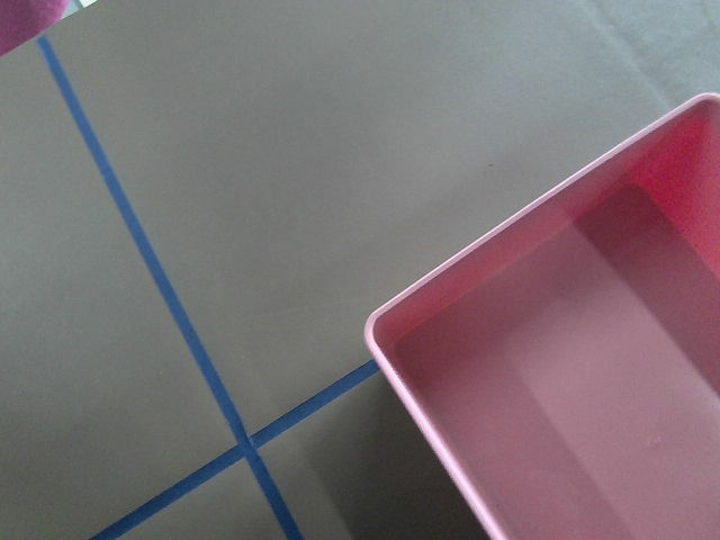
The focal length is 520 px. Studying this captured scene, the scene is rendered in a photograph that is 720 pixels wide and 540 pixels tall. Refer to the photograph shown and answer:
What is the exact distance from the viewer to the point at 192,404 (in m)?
0.384

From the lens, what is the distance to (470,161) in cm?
40.8

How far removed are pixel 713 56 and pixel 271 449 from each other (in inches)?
17.82

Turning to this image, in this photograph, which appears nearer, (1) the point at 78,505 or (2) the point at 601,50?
(1) the point at 78,505

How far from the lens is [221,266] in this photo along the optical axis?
40.6 centimetres

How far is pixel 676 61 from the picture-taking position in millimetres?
410

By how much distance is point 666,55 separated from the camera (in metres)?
0.412

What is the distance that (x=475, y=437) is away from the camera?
0.358 m

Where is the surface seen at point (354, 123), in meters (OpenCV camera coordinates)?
(-0.005, -0.121, 0.423)

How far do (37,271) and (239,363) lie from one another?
0.184 m

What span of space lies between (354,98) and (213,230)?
157 mm

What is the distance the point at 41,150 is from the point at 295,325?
269mm

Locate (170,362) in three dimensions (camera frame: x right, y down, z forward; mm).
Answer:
(-143, 67, 393)

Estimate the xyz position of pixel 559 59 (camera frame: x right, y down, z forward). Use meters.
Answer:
(0.160, -0.172, 0.419)

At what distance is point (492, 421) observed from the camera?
1.181 ft

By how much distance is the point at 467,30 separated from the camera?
43.2cm

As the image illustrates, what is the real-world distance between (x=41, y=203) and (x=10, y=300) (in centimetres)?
8.3

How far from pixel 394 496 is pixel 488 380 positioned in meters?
0.103

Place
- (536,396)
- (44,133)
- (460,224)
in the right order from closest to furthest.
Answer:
1. (536,396)
2. (460,224)
3. (44,133)

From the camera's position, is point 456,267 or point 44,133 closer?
point 456,267

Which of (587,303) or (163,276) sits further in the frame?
(163,276)

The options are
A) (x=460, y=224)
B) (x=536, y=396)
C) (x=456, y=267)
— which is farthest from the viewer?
(x=460, y=224)

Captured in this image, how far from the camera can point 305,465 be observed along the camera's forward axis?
368mm
